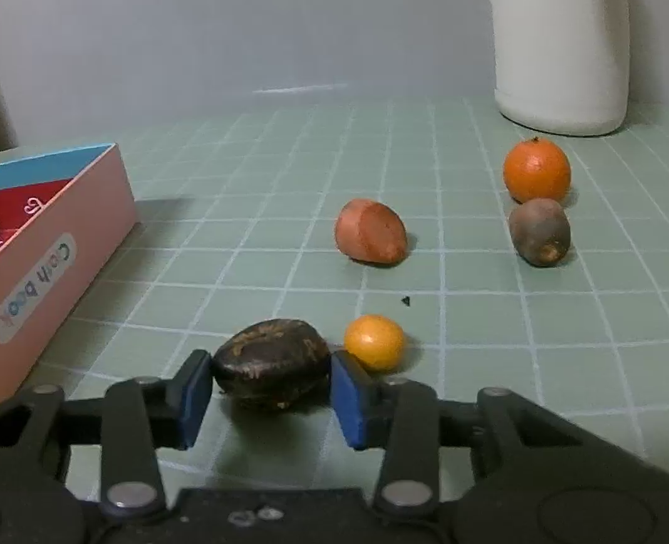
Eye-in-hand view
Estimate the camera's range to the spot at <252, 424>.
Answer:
15.7 cm
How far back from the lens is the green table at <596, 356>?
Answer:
16.2 cm
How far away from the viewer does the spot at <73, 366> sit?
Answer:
18.8 cm
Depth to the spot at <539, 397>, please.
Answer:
15.2 cm
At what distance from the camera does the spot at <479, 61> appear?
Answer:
43.7 cm
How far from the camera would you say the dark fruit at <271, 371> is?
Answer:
12.9 cm
